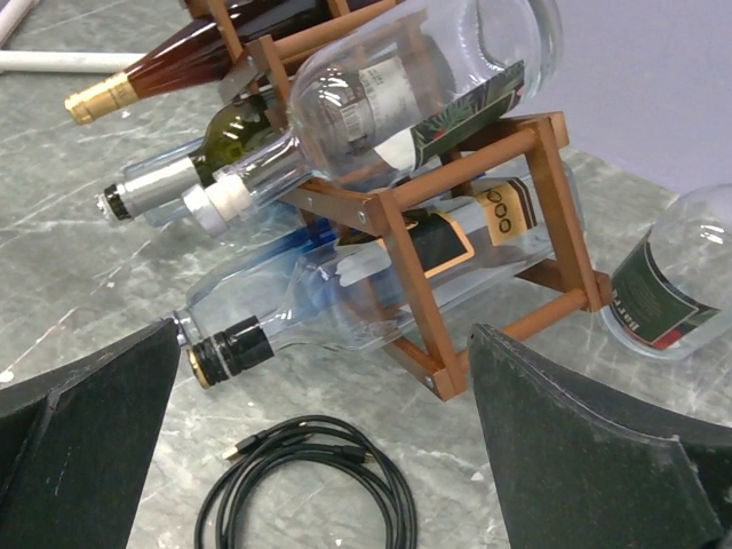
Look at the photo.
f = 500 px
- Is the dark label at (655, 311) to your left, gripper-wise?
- No.
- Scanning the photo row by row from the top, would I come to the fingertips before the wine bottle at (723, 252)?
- No.
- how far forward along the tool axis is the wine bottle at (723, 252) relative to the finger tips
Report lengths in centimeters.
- 14.7 cm.
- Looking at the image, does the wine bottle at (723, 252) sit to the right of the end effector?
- Yes.
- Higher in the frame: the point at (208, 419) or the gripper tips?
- The gripper tips.
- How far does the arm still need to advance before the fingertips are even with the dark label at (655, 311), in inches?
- 5.6 in.
